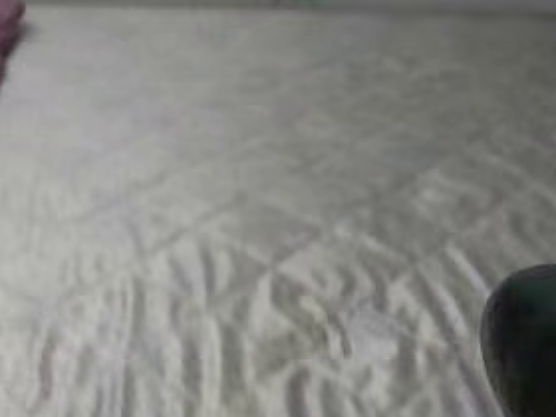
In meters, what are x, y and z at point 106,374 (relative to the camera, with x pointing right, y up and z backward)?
(-0.140, -0.134, -0.637)

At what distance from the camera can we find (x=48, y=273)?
2.446 feet

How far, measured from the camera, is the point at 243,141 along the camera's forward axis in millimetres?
1014

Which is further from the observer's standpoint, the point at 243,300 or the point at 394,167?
the point at 394,167

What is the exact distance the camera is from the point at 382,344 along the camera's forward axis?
2.311ft

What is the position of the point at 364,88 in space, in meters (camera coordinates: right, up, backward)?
(0.120, 0.171, -1.201)

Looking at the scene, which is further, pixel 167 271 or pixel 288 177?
pixel 288 177

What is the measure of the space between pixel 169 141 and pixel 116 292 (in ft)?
1.017

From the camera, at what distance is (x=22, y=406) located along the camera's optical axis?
59.8 centimetres

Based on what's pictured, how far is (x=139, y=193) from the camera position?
88.6cm

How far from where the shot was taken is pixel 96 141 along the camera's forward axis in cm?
98.1

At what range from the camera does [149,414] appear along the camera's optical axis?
60.5 cm

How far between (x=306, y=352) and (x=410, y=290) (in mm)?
140

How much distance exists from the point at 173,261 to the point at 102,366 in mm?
161

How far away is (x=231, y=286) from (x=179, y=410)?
16.6 cm

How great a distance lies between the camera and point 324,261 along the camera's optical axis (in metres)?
0.805

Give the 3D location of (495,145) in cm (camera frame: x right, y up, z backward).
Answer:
(27.2, 7.7, -107.1)

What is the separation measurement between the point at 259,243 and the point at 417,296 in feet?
0.542

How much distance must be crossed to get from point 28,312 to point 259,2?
0.936 metres

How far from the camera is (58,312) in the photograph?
0.698 metres

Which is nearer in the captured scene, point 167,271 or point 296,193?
point 167,271
